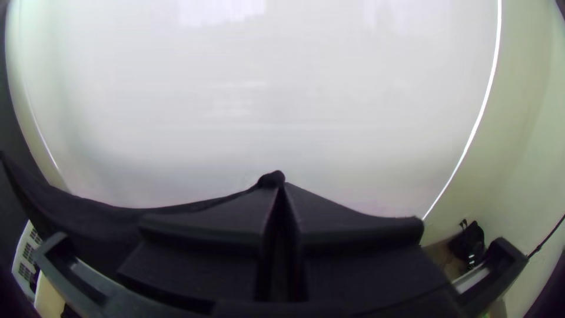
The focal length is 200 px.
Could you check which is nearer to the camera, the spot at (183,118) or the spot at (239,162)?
From the camera's viewpoint, the closer of the spot at (183,118) and the spot at (239,162) is the spot at (183,118).
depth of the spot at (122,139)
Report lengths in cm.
The distance between the lens and the spot at (122,139) is 43.8 cm.
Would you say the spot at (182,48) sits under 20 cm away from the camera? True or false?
false
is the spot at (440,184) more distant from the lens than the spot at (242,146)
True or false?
true
